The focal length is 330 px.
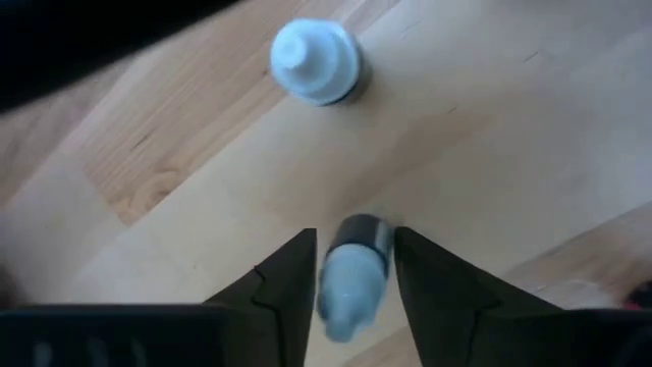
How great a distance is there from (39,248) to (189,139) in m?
0.11

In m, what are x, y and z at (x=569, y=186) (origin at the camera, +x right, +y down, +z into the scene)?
(0.070, 0.000, 0.095)

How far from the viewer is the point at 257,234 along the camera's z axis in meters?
0.13

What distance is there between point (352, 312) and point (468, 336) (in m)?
0.03

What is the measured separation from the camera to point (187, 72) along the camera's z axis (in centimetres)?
11.7

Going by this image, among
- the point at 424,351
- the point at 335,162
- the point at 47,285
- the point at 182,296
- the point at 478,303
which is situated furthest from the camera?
the point at 47,285

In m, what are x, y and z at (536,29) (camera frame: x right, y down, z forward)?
(0.056, -0.042, 0.087)

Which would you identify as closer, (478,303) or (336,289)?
(478,303)

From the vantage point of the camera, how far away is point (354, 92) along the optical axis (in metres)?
0.10

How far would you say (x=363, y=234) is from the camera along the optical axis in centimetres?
9.8

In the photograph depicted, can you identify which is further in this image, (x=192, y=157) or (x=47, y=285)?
(x=47, y=285)

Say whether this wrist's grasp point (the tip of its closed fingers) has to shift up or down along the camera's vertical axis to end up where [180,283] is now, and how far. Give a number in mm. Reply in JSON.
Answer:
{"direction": "down", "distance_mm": 23}

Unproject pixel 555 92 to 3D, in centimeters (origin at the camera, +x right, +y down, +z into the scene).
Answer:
(6.3, -2.6, 9.0)

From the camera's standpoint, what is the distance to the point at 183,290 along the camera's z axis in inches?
5.63

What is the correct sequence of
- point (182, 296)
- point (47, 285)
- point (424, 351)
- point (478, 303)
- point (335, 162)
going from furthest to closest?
1. point (47, 285)
2. point (182, 296)
3. point (335, 162)
4. point (424, 351)
5. point (478, 303)

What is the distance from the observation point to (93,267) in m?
0.15

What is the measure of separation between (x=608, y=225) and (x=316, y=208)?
0.291ft

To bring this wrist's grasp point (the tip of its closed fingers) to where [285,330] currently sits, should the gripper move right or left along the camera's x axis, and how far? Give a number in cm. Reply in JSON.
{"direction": "left", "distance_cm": 1.8}

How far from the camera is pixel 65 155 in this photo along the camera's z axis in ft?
0.46

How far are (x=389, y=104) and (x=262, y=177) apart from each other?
0.05 m

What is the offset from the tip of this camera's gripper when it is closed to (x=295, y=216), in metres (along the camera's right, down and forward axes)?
(-0.022, -0.008, 0.011)

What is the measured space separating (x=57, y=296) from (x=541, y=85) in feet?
0.75

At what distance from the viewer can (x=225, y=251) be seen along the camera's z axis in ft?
0.43

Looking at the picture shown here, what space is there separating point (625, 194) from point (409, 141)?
6.1 cm

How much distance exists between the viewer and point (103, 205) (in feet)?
0.47

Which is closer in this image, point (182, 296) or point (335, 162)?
point (335, 162)

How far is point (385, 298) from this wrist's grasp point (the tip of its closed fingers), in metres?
0.03
